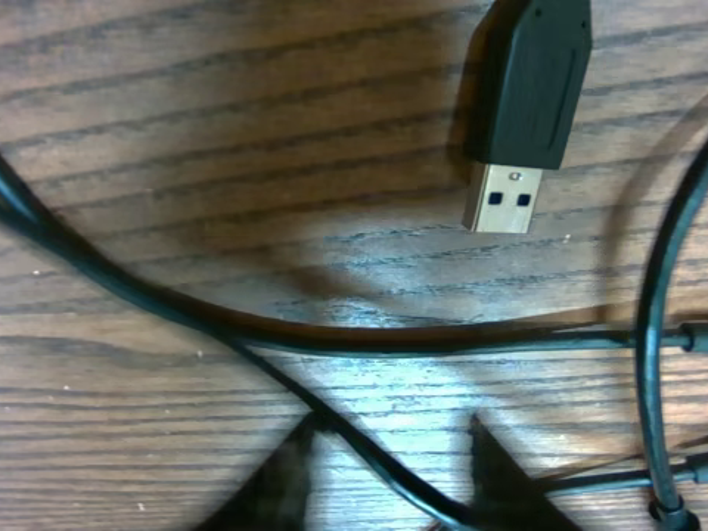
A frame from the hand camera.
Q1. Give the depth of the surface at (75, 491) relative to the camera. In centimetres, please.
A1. 13.8

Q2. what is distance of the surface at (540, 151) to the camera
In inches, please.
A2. 3.1

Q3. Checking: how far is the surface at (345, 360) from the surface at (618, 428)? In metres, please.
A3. 0.072

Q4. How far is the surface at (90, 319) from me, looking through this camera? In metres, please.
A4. 0.111

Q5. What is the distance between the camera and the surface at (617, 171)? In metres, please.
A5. 0.087

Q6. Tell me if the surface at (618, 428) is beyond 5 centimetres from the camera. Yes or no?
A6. Yes

